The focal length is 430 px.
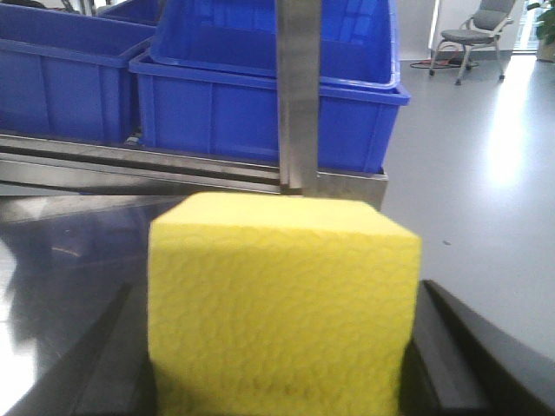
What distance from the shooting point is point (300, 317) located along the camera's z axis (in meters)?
0.086

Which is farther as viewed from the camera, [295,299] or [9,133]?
[9,133]

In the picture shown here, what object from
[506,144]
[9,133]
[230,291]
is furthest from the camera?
[506,144]

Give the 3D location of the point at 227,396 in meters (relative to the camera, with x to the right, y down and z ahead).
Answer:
(-0.010, 0.038, 0.089)

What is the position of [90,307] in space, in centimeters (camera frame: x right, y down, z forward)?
(-20.7, 11.1, 48.4)

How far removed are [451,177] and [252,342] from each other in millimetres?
2275

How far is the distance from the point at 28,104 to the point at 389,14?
654 mm

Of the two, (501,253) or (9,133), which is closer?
(9,133)

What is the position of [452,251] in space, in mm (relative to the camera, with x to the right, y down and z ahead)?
(682, 168, 1683)

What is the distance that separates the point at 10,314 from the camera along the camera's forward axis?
0.477 metres

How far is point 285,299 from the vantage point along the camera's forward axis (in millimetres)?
84

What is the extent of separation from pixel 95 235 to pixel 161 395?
0.569 meters

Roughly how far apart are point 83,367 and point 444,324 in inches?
2.92

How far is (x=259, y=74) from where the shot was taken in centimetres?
67.7

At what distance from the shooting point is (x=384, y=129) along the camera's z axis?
70.0 cm

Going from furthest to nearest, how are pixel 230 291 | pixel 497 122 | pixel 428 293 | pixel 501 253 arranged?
1. pixel 497 122
2. pixel 501 253
3. pixel 428 293
4. pixel 230 291

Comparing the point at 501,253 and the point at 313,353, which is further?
the point at 501,253

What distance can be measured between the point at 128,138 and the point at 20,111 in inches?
7.14

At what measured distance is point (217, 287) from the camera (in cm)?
8.2

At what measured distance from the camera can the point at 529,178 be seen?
2141 millimetres

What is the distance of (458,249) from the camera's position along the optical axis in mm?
1693

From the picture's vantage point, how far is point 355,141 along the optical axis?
71.6 cm
